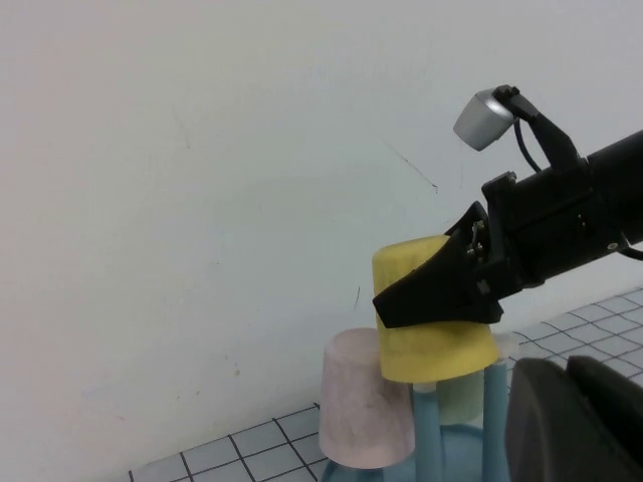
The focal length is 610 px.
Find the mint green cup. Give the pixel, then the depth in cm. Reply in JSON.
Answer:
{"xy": [464, 394], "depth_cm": 45.7}

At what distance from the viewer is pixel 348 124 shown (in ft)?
1.918

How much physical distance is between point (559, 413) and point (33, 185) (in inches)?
17.84

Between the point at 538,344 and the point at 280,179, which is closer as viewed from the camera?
the point at 280,179

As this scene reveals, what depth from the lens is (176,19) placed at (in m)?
0.484

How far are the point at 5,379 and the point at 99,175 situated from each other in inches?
6.91

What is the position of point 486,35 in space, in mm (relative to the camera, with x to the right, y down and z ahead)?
(168, -219, 637)

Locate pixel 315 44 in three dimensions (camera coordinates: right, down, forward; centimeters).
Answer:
(-0.7, -18.0, 54.5)

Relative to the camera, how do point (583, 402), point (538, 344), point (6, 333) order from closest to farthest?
point (583, 402) → point (6, 333) → point (538, 344)

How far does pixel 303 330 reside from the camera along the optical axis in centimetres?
61.5

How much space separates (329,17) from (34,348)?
14.63 inches

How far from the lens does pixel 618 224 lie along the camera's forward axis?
0.327 meters

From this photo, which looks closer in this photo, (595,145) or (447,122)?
(447,122)

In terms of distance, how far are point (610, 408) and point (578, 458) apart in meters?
0.022

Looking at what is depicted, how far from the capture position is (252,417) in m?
0.605

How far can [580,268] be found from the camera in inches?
33.25

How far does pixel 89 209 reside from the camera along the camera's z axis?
0.484m

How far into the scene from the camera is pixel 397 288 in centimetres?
37.6
